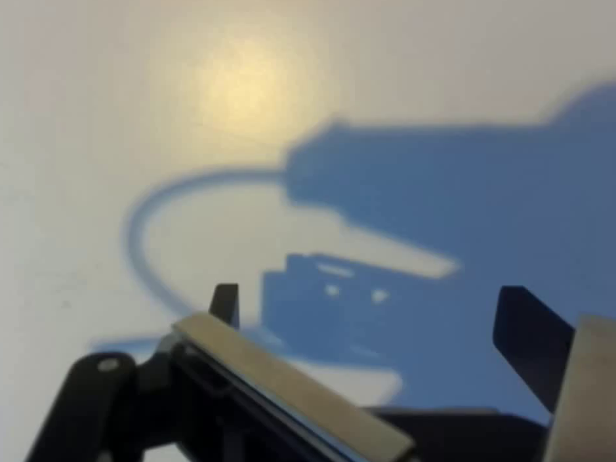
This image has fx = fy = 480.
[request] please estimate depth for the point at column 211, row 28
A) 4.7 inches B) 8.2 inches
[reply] B
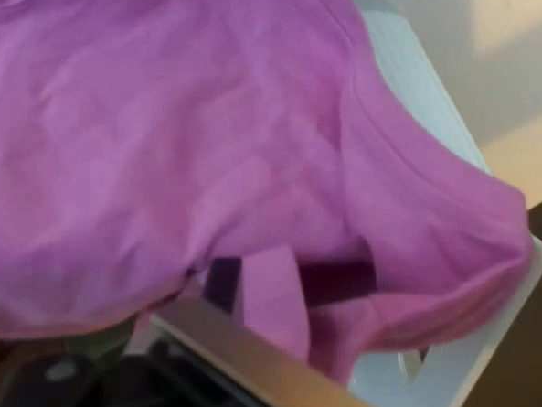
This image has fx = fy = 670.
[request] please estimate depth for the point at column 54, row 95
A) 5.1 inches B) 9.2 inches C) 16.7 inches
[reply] B
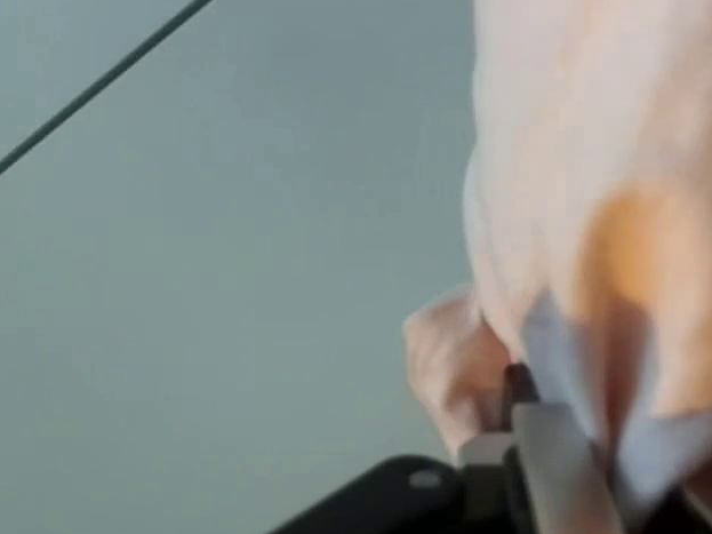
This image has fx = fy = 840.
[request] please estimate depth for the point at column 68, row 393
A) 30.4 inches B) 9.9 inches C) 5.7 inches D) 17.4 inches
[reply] A
